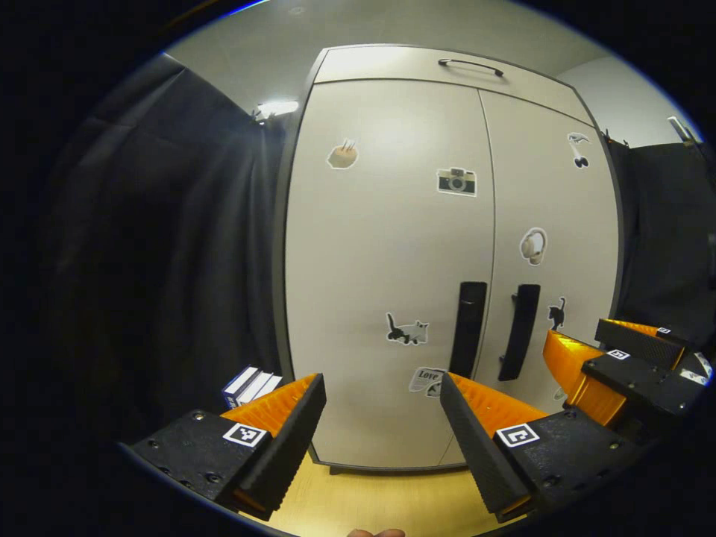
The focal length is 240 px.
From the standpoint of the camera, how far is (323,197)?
0.897 feet

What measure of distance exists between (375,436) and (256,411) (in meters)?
0.335

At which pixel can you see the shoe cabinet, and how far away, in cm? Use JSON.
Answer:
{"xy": [385, 298], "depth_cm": 27.3}

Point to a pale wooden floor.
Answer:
[385, 500]

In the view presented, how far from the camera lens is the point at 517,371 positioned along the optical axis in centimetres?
21.9

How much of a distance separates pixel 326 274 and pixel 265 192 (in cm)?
81.1

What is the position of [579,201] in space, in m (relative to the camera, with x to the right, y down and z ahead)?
(0.311, -0.112, 0.215)

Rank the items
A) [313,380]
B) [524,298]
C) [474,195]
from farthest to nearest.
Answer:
[474,195] > [524,298] > [313,380]

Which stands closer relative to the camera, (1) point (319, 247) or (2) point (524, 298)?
(2) point (524, 298)

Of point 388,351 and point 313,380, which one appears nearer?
point 313,380

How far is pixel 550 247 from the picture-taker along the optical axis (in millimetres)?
230

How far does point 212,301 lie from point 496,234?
88.8 centimetres

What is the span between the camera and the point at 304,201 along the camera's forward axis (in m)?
0.277

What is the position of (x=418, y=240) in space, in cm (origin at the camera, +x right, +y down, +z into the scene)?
(6.7, -3.6, 26.1)

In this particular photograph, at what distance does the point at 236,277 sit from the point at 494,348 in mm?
909

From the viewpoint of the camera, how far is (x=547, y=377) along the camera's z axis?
0.234 metres

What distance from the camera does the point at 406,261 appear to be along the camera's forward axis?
0.869ft

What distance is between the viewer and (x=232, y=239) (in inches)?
33.29

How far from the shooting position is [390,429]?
0.983 feet
